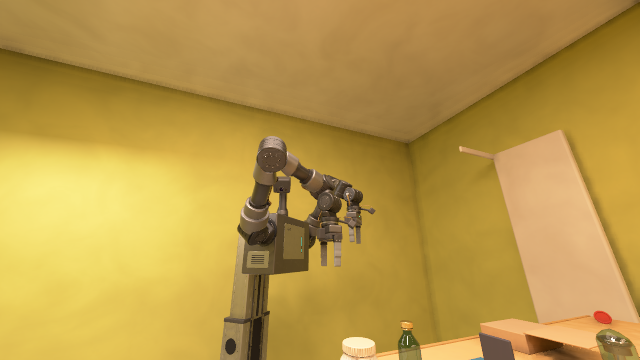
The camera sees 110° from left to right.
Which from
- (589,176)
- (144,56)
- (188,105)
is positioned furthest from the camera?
(188,105)

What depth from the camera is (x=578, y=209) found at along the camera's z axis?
141.0 centimetres

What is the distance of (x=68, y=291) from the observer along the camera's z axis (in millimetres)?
1389

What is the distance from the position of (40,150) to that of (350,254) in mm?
2462

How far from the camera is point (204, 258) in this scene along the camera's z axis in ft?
5.62

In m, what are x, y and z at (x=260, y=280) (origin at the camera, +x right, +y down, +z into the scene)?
(-0.310, 0.523, 1.180)

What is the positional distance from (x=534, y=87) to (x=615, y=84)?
0.43 meters

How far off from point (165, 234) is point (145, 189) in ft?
1.23

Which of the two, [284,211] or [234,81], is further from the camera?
[234,81]

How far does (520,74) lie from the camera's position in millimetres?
1869

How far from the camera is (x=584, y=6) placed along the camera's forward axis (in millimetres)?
1366

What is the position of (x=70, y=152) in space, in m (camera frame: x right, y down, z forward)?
(-1.759, -0.194, 1.599)

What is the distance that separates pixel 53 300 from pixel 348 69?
2.47 metres

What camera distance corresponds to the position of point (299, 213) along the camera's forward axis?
83.14 inches

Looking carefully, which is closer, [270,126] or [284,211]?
[284,211]

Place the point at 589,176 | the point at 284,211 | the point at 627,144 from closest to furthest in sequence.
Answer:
the point at 284,211 < the point at 627,144 < the point at 589,176

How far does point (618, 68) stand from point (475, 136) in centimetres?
88.8

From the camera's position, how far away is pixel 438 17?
1.43 metres

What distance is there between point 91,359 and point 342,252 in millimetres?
1804

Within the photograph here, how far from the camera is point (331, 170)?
239.3 cm

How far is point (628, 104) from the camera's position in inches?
52.39

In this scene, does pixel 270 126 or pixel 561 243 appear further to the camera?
pixel 270 126

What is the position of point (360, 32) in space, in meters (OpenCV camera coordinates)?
(0.271, -0.989, 1.520)
